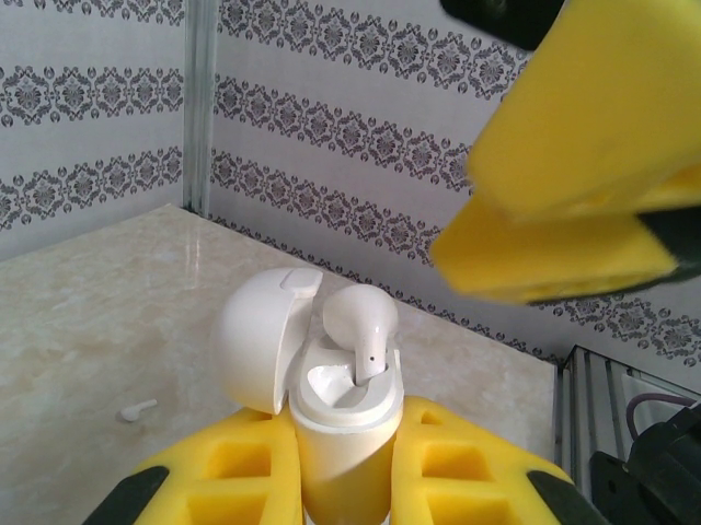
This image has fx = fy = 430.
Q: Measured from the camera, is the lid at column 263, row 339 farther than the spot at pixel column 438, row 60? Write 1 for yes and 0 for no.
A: 0
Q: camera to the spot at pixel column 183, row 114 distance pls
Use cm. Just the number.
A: 77.3
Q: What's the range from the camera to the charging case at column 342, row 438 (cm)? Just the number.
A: 7.0
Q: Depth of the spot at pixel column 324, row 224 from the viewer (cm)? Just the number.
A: 77.2
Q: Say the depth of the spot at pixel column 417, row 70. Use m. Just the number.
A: 0.607
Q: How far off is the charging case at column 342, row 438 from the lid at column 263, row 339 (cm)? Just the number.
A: 2.1
